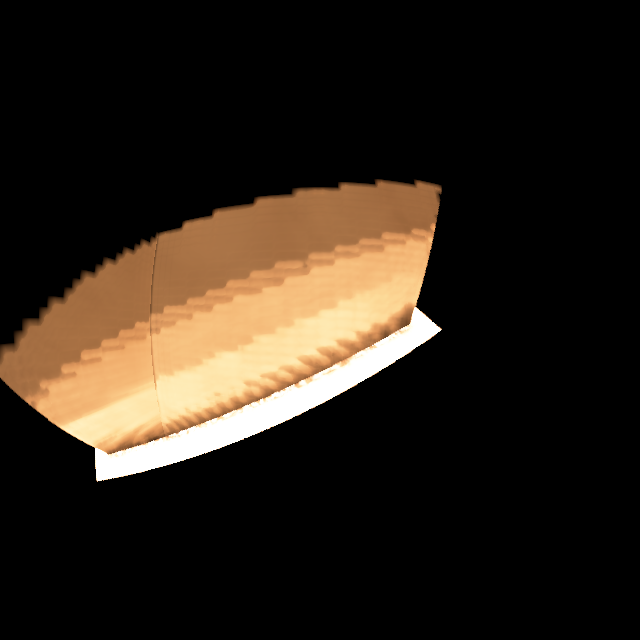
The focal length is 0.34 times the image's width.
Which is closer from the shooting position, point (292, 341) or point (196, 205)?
point (196, 205)

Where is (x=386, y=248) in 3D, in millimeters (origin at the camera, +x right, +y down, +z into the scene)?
(396, -426, 1199)

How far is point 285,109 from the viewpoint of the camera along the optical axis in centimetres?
50.6

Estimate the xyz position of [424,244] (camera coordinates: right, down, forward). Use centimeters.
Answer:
(74.5, -53.8, 135.4)

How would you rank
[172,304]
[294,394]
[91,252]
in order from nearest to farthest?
[91,252] → [172,304] → [294,394]

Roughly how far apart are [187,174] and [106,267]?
1.526 ft

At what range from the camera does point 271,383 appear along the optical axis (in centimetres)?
146.4

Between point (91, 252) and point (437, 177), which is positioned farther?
point (437, 177)

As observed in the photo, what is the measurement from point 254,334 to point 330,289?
0.48 metres

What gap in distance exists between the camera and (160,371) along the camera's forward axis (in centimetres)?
92.0

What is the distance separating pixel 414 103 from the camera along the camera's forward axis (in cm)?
62.9

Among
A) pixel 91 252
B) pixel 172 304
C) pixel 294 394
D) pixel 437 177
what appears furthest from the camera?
pixel 294 394

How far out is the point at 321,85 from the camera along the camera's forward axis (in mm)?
473

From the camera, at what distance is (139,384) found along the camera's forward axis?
2.894 feet

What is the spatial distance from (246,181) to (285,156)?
17.5 cm

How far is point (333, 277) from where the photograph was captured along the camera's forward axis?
114.3 centimetres

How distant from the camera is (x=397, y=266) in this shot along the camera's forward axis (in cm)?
135.4

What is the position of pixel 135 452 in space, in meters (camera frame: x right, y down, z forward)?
(-1.555, 1.117, 1.097)

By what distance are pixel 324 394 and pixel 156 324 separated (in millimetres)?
1208

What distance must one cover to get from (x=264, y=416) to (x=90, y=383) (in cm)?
120.9

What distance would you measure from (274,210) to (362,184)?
438 millimetres

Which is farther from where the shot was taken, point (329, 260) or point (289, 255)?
point (329, 260)

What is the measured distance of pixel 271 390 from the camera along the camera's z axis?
151.9 centimetres
